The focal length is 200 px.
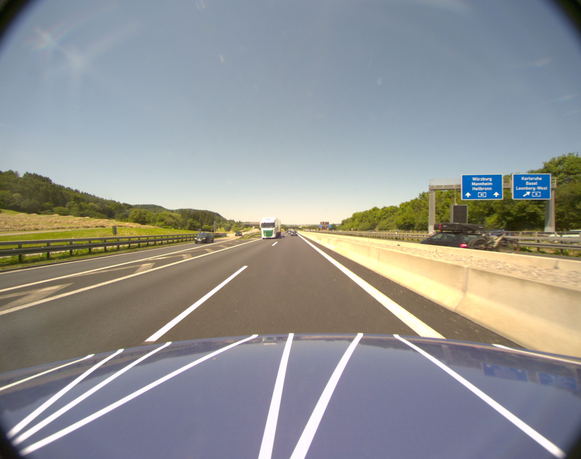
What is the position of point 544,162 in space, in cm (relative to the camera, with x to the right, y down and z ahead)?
(4283, -1175, 3456)

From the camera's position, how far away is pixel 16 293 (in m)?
6.10

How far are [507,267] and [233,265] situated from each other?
379 inches

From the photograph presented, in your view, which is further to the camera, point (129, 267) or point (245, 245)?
point (245, 245)

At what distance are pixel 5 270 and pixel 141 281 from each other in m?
8.40

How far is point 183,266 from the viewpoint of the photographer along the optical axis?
10019 millimetres

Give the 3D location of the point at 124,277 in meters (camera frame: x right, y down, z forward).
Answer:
(-6.53, 1.78, 8.00)

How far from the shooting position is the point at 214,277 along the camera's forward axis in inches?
296

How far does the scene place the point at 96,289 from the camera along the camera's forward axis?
629cm

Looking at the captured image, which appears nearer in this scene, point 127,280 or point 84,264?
point 127,280

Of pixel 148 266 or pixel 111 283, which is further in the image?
pixel 148 266

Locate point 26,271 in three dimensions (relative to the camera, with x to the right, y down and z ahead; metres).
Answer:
(-12.84, 1.94, 9.86)

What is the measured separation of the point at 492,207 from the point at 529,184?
2051 centimetres

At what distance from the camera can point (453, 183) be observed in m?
28.3

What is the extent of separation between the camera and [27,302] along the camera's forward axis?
17.4 ft

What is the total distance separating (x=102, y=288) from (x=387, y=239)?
1461 inches

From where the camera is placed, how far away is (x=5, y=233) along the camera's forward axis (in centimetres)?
3101

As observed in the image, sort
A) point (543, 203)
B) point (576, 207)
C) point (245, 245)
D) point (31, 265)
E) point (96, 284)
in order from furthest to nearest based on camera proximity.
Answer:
point (543, 203) → point (576, 207) → point (245, 245) → point (31, 265) → point (96, 284)

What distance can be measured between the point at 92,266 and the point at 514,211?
181 feet

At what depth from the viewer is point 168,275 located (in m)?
8.21

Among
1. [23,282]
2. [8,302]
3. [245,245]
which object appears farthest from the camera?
[245,245]

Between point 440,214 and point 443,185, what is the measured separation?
38.3 meters

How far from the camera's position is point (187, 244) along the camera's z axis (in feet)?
87.6
